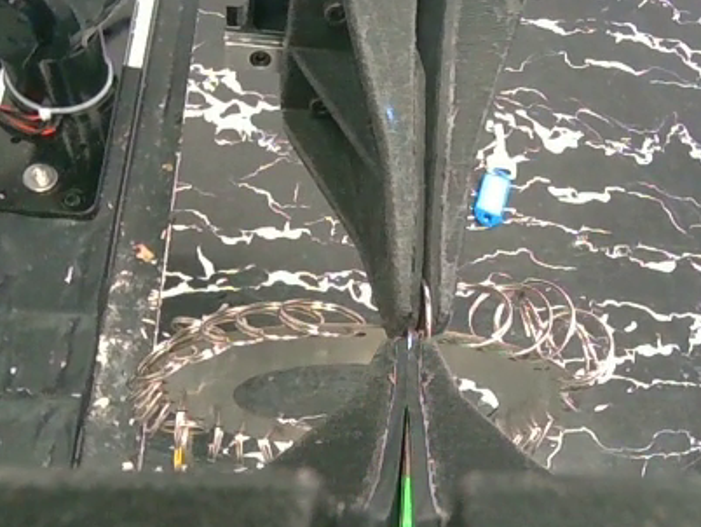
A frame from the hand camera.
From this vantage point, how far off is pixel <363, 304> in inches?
17.8 in
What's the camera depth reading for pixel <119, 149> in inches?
18.8 in
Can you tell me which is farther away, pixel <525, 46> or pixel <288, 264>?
pixel <525, 46>
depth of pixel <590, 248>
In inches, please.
19.8 in
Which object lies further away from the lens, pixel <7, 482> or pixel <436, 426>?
pixel <436, 426>
